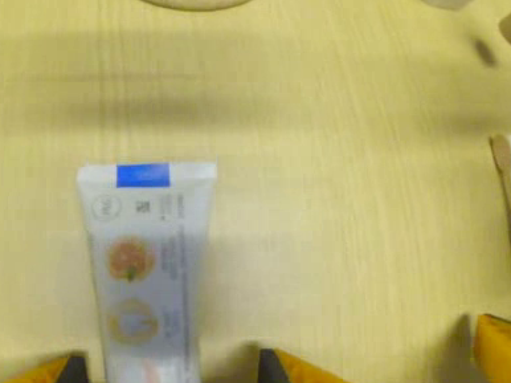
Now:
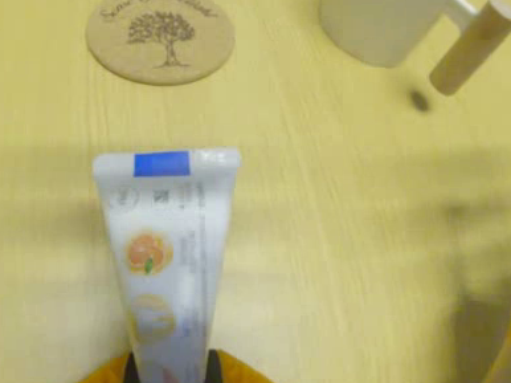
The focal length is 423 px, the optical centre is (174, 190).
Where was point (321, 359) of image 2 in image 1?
[367, 344]
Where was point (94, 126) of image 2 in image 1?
[108, 55]
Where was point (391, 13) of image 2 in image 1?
out of view
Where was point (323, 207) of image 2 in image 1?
[380, 163]
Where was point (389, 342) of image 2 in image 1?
[440, 325]
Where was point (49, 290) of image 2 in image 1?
[51, 258]
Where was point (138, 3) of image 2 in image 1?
out of view
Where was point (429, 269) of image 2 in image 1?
[487, 243]
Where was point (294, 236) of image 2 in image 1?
[347, 196]
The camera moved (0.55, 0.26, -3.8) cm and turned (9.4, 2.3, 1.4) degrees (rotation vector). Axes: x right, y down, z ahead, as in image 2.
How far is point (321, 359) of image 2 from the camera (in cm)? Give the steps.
Match in image 1: (367, 344)
Lens distortion: too large to triangulate
Depth by eye ≈ 17.8 cm
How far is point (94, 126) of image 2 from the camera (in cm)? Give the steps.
Match in image 1: (108, 55)
Lens distortion: too large to triangulate
Depth by eye ≈ 21.6 cm
